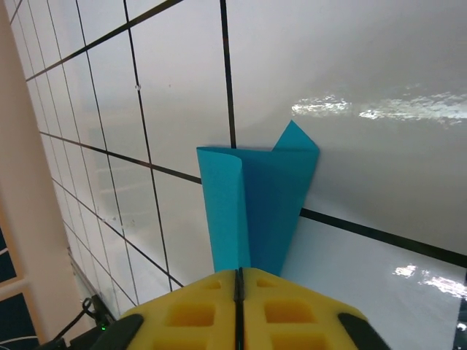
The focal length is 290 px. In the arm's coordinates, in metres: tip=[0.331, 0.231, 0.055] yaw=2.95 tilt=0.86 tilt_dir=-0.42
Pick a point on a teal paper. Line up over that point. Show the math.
Teal paper: pixel (255, 189)
Spot straight below the gripper: (317, 238)
Offset right in the picture ≈ -0.022 m
Offset up in the picture ≈ 0.019 m
Picture right, in the arm's axes = (cos(yaw), sin(yaw)) = (cos(2.95), sin(2.95)) = (-0.982, 0.190)
Picture up, in the arm's axes = (-sin(yaw), cos(yaw)) = (-0.190, -0.982)
Move = offset right × picture right + offset up × picture up = -0.022 × (-0.982, 0.190) + 0.019 × (-0.190, -0.982) = (0.018, -0.023) m
Goal = tip + move = (0.331, 0.231) + (0.018, -0.023) = (0.349, 0.208) m
Distance to move = √(0.018² + (-0.023)²) = 0.029 m
Already lined up (within 0.02 m)? 0.029 ≥ 0.02, so no
